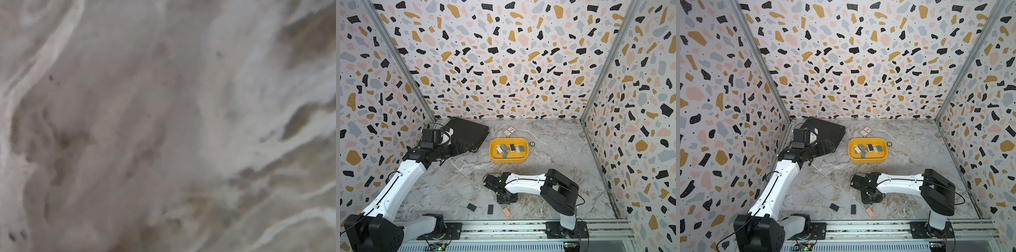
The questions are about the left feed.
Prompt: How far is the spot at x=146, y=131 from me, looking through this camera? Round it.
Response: 8 cm

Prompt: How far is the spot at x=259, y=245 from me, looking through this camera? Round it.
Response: 10 cm

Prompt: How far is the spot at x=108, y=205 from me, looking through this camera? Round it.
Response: 8 cm

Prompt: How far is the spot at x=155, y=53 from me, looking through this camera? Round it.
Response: 7 cm

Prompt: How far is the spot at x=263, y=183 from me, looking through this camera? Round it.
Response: 9 cm

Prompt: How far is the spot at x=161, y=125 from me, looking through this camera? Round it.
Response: 8 cm

